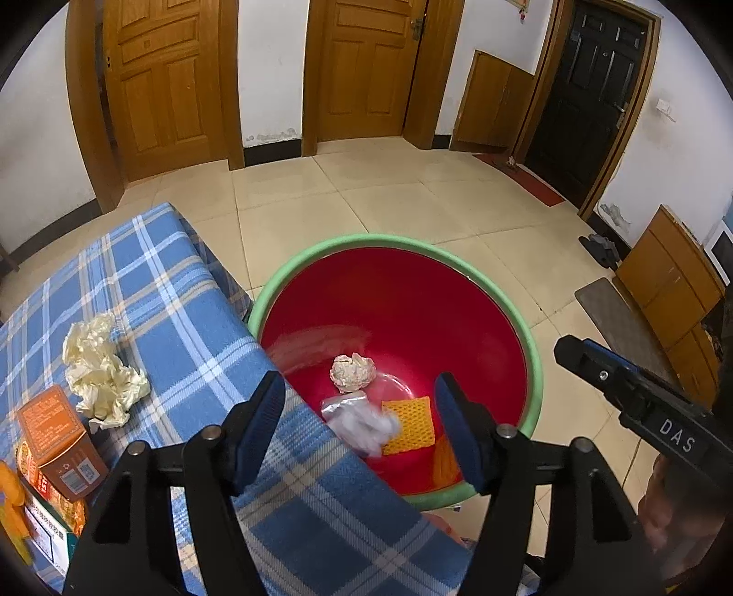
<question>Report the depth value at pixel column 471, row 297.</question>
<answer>283mm</answer>
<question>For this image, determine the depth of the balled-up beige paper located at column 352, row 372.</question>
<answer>409mm</answer>
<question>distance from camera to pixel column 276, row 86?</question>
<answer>1124mm</answer>
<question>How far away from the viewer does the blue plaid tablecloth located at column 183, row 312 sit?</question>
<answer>178mm</answer>
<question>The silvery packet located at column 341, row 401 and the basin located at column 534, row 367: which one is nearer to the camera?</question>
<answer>the basin</answer>
